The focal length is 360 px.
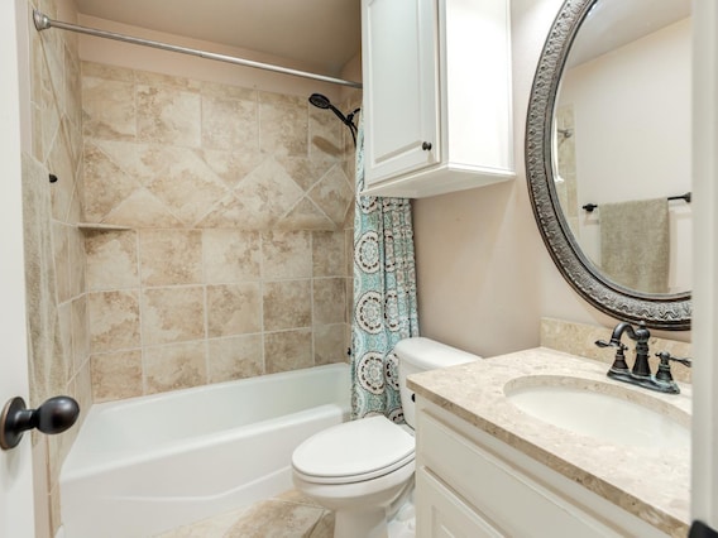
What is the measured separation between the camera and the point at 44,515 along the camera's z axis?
1.24m

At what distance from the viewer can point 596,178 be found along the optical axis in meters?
1.03

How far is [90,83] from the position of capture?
1.95 meters

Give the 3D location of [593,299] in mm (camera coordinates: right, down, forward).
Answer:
(689, 91, 1021)

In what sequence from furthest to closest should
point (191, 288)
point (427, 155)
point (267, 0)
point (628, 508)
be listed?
1. point (191, 288)
2. point (267, 0)
3. point (427, 155)
4. point (628, 508)

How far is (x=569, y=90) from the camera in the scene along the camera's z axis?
1.08 meters

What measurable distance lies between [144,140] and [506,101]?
1894 mm

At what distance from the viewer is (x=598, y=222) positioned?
40.3 inches

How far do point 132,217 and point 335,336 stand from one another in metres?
1.44

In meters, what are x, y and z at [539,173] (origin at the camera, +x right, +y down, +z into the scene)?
(0.60, -0.32, 1.16)

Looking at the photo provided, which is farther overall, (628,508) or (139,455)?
(139,455)

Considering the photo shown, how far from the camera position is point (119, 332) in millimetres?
2018

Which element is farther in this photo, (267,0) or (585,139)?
(267,0)

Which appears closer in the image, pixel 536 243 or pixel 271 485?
pixel 536 243

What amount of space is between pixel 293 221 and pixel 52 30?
138 cm

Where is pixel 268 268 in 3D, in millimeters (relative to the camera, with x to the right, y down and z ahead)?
(-586, -4, 2360)

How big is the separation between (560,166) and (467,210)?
434mm

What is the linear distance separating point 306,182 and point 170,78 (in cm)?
95

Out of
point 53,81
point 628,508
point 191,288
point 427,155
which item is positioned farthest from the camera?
point 191,288

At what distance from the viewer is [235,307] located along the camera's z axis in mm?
2278

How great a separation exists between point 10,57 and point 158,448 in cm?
156

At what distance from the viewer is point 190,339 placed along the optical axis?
217 cm

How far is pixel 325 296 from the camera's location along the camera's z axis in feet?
8.37
